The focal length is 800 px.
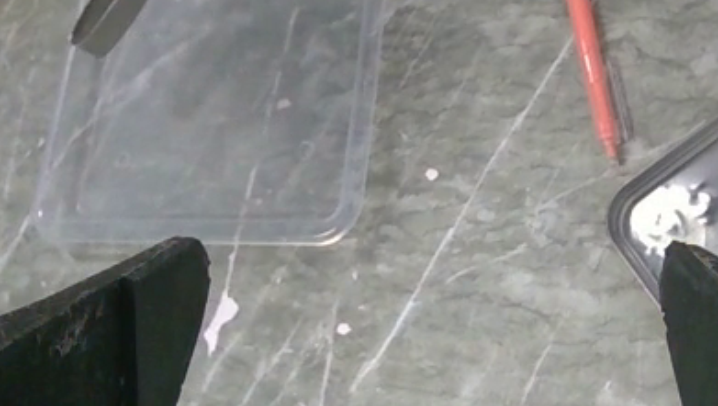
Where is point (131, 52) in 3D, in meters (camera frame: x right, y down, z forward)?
(-0.154, -0.104, 0.564)

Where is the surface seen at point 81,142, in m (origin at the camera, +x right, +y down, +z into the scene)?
(-0.186, -0.042, 0.568)

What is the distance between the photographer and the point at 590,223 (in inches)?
14.81

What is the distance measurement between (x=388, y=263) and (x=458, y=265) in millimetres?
40

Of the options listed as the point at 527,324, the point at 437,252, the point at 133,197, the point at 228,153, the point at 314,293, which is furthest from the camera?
the point at 133,197

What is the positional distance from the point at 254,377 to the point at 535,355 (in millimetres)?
163

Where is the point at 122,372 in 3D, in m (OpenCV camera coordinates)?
(-0.033, 0.024, 0.120)

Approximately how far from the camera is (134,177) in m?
0.536

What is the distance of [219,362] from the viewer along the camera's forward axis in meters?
0.471

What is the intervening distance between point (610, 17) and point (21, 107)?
0.431 meters

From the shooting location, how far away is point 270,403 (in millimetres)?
448

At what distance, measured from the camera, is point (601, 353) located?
362mm

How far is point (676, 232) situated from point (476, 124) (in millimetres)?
120

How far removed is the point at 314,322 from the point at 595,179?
6.73 inches

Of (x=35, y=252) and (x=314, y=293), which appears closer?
(x=314, y=293)

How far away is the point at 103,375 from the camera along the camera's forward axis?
11.4cm

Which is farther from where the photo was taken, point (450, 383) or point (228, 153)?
point (228, 153)

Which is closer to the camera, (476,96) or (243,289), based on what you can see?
(476,96)

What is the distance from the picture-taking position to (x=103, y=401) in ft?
0.376

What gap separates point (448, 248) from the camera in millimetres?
412

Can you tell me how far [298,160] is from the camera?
0.472 metres

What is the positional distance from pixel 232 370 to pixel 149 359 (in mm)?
345

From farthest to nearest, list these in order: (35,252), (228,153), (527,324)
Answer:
1. (35,252)
2. (228,153)
3. (527,324)
